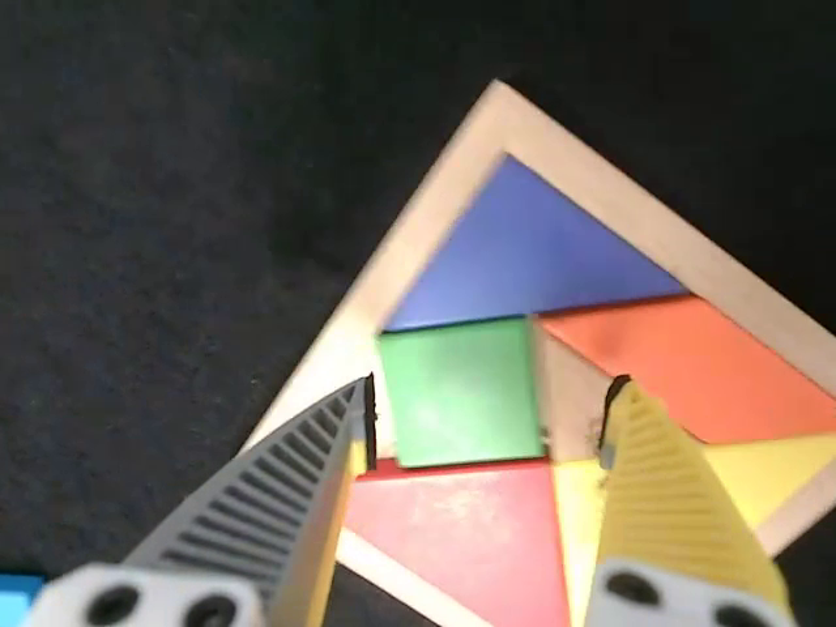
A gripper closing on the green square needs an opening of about 3.4 centimetres.
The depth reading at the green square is 14.0 centimetres.
